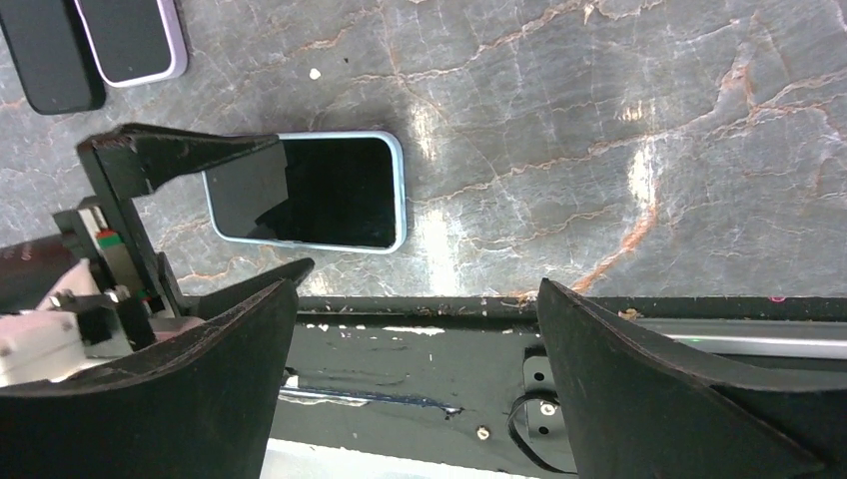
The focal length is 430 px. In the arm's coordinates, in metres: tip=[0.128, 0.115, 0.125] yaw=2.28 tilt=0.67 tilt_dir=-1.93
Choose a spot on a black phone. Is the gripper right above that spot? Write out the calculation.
Black phone: at (39, 22)
Spot straight below the gripper: (488, 212)
Offset right in the image ≈ -0.331 m
Offset up in the image ≈ 0.122 m
Image right, in the arm's axes = (cos(yaw), sin(yaw)) = (cos(2.28), sin(2.28)) = (-0.651, 0.759)
Image up, in the arm's axes = (-sin(yaw), cos(yaw)) = (-0.759, -0.651)
Move = offset right * image right + offset up * image up = -0.331 * (-0.651, 0.759) + 0.122 * (-0.759, -0.651) = (0.123, -0.331) m
Goal = tip + move = (0.128, 0.115) + (0.123, -0.331) = (0.251, -0.216) m
Distance to move = sqrt(0.123^2 + (-0.331)^2) = 0.353 m
Lined up (within 0.02 m)? 0.353 >= 0.02, so no
